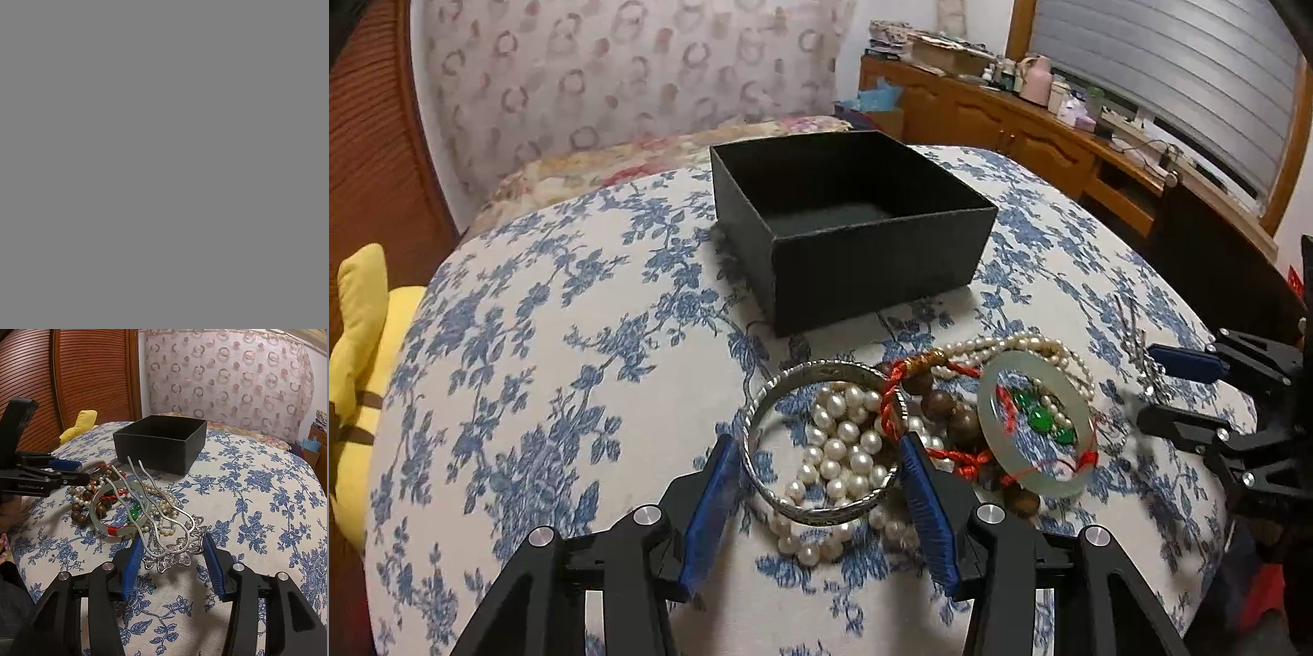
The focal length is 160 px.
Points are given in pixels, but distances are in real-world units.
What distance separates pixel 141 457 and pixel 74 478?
110 mm

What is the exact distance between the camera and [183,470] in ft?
0.726

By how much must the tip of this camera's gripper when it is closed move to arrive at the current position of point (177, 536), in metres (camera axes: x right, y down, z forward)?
(0.005, 0.003, 0.026)

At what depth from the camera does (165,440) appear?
20.1 centimetres

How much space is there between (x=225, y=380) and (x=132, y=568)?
2.189 m

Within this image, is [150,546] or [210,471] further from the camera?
[210,471]

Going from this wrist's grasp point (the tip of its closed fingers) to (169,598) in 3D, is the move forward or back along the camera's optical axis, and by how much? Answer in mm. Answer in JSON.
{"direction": "back", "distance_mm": 21}

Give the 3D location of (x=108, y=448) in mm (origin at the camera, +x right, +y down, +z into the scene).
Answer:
(-126, -101, 331)

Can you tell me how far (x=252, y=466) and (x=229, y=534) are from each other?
163mm

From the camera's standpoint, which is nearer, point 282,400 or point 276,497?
point 276,497

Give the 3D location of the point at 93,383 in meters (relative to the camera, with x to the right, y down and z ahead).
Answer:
(-0.508, -0.778, 0.816)

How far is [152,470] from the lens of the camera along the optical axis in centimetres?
24.7

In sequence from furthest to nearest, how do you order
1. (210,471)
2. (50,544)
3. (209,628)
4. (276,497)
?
(210,471) → (276,497) → (50,544) → (209,628)

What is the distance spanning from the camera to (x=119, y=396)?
3.597ft

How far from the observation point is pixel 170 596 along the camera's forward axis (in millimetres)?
108

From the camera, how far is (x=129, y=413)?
4.270 feet

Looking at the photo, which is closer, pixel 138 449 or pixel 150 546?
pixel 150 546

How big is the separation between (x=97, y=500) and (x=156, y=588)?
0.394ft

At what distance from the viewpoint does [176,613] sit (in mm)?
96

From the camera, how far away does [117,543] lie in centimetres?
15.0

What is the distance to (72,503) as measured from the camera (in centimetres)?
19.9

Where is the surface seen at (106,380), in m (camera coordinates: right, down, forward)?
(-0.451, -0.862, 0.903)

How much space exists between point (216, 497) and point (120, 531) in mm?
124

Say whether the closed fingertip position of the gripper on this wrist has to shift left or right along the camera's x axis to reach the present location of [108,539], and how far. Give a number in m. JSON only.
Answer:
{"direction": "left", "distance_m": 0.068}

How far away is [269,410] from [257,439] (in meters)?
0.925

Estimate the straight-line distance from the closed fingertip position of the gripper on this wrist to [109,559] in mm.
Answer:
68

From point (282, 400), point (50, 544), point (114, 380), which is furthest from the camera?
point (282, 400)
